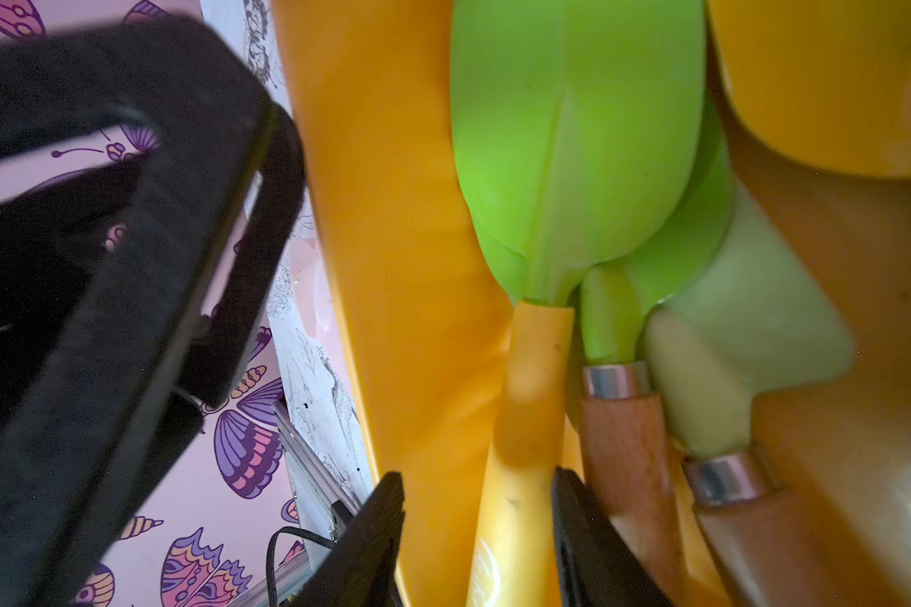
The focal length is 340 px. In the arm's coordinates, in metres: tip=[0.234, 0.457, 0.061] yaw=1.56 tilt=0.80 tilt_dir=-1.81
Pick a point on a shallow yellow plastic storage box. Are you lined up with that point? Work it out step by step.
Shallow yellow plastic storage box: pixel (865, 439)
Where the gripper would land if lowered vertically: (480, 491)
Offset right in the picture ≈ 0.069 m
Offset up in the picture ≈ 0.029 m
Picture right, in the arm's axes = (cos(yaw), sin(yaw)) = (cos(1.56), sin(1.56)) = (0.011, 1.000)
Picture up, in the arm's axes = (-sin(yaw), cos(yaw)) = (-1.000, 0.011)
Move = offset right * picture right + offset up * picture up = 0.069 * (0.011, 1.000) + 0.029 * (-1.000, 0.011) = (-0.028, 0.069) m
New position = tip + move = (0.234, 0.457) + (-0.028, 0.069) = (0.206, 0.526) m
Distance to move = sqrt((-0.028)^2 + 0.069^2) = 0.074 m
Lined up (within 0.02 m)? 0.074 >= 0.02, so no
